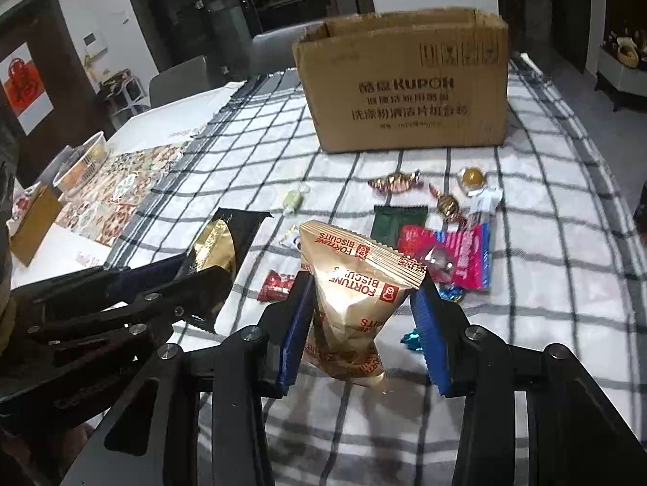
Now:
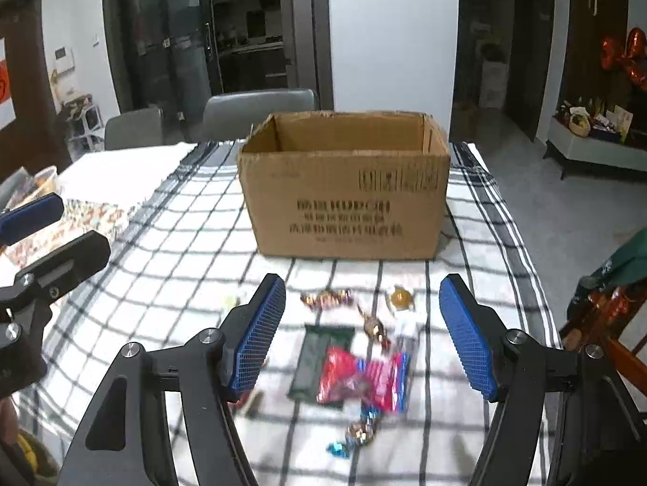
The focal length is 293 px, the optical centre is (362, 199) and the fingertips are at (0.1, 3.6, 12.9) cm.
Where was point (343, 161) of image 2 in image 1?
[403, 36]
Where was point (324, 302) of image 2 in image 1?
[393, 186]
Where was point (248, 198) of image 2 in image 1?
[309, 88]
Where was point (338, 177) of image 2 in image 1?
[399, 53]
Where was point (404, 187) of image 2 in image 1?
[466, 61]
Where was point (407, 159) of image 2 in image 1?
[466, 31]
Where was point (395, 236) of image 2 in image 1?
[461, 116]
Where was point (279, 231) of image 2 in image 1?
[342, 121]
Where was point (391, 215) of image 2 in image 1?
[455, 93]
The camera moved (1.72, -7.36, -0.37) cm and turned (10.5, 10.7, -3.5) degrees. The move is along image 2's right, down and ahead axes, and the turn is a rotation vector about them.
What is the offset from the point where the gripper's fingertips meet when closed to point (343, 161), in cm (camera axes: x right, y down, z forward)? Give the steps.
In image 1: (403, 36)
Lens distortion: too large to triangulate
Depth by eye ≈ 29.4 cm
Right of the camera = (x - centre x) · depth / focal length = (343 - 362) · 29.4 / 293 = -1.9 cm
Down from the camera = (y - centre y) · depth / focal length = (161 - 199) · 29.4 / 293 = -3.8 cm
From the fingertips = (right, down, depth) - fingertips = (-1.9, -3.8, 29.4) - (0.1, 3.6, 12.9) = (-2.0, -7.4, 16.5) cm
Between the fingers? no
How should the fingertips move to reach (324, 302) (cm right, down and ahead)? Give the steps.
In image 1: (393, 186)
Lens distortion: too large to triangulate
Depth by eye ≈ 31.5 cm
Right of the camera ≈ -4.3 cm
Down from the camera ≈ 11.7 cm
From the fingertips = (right, down, depth) - fingertips = (-4.3, 11.7, 31.5) - (0.1, 3.6, 12.9) = (-4.4, 8.1, 18.6) cm
Between the fingers? no
